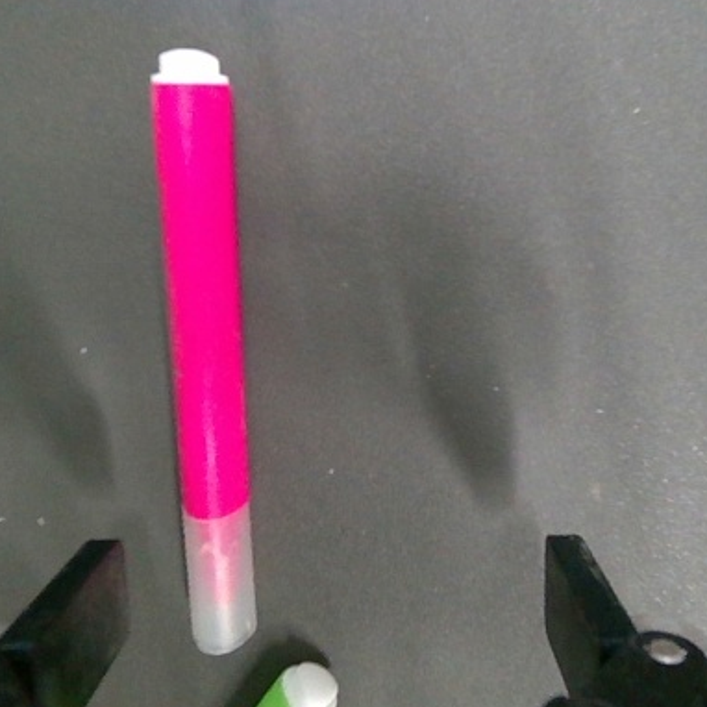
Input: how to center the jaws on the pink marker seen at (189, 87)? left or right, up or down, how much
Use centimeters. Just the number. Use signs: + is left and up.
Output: [2.5, 10.6]
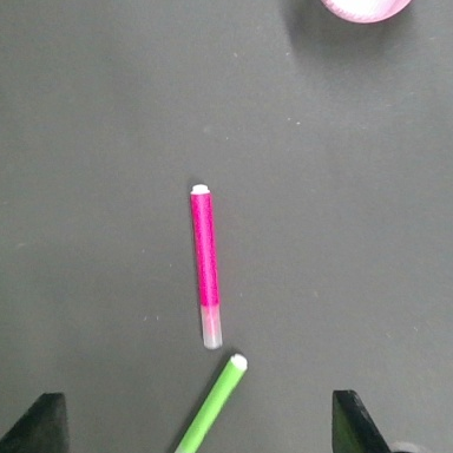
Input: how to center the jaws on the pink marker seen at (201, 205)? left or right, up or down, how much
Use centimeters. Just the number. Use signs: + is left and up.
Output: [1.3, 7.9]
